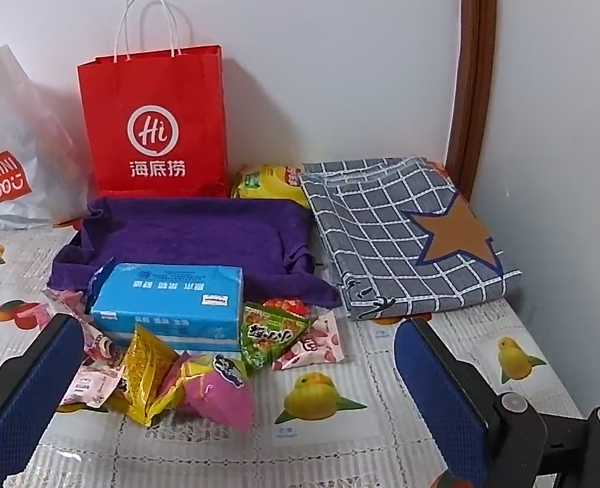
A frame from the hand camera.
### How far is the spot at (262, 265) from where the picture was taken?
around 52.5cm

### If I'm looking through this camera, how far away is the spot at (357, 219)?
around 59.2cm

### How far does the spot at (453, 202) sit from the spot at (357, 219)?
around 17.2cm

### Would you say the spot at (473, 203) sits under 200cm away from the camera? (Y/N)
Y

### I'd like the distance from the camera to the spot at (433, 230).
around 57.5cm

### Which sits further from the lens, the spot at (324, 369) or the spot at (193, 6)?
the spot at (193, 6)

